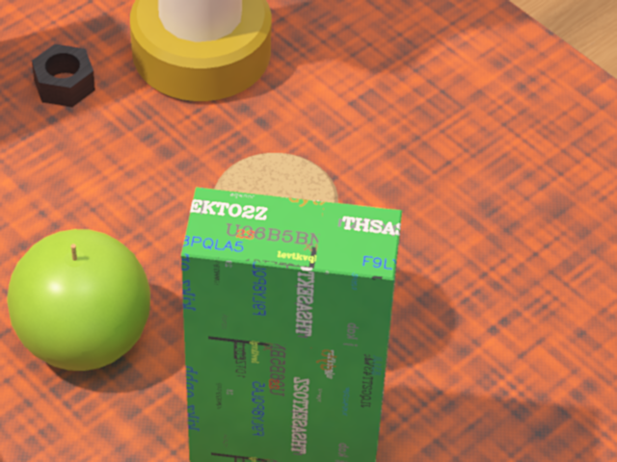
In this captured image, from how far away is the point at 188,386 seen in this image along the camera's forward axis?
87.9cm

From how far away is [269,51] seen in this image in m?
1.097

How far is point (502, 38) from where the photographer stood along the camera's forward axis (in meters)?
1.127

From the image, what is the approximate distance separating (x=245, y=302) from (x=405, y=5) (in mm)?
371

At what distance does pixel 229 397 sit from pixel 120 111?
257mm

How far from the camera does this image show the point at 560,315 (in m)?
0.995

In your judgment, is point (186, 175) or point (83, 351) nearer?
point (83, 351)

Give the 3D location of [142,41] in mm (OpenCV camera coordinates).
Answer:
(-95, -108, 1071)

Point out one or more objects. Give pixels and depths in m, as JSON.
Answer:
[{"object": "box", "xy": [286, 326], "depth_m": 0.834}]

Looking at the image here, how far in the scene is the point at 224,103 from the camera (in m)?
1.087

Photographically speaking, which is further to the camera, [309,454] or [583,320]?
[583,320]

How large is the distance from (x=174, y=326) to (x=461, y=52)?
0.262 m

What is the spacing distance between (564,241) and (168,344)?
22.6cm

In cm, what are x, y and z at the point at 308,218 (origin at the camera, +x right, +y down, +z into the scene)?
(0.0, -0.6, 81.8)

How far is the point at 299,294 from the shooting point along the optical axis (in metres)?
0.814

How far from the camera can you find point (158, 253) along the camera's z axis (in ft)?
3.328

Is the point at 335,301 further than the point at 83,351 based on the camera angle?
No

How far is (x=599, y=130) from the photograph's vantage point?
1.081 meters
